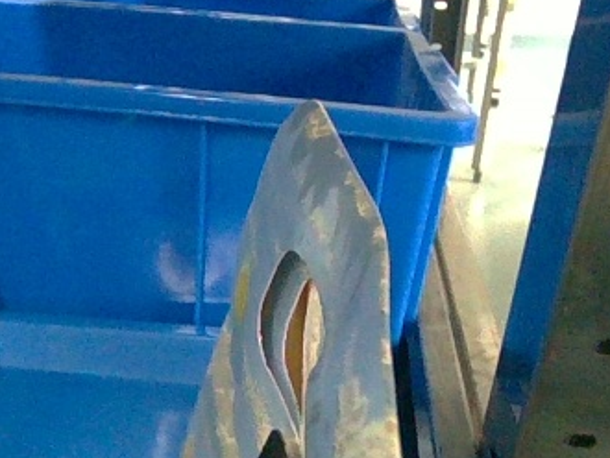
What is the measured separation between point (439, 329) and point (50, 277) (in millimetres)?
247

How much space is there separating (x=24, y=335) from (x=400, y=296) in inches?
9.21

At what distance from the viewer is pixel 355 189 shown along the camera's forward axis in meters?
0.097

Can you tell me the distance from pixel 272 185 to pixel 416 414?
30.1 centimetres

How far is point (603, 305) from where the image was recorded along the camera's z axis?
0.897ft

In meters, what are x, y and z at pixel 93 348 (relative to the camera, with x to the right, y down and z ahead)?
(-0.131, 0.075, 0.447)

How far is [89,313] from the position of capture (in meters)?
0.459

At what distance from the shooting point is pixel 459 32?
893 mm

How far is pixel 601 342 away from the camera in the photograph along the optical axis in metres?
0.282

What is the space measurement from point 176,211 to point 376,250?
353 mm

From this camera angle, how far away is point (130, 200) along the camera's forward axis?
0.425 m

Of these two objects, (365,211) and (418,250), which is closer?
(365,211)

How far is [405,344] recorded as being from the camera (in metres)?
0.481

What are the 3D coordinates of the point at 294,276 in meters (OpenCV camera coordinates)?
(-0.002, 0.008, 0.125)

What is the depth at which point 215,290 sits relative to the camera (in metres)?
0.447

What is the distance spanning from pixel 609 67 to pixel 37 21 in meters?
0.638

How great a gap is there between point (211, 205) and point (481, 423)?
190 mm

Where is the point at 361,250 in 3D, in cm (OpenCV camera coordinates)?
(0.6, 0.3, 8.5)

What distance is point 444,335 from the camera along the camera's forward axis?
472mm
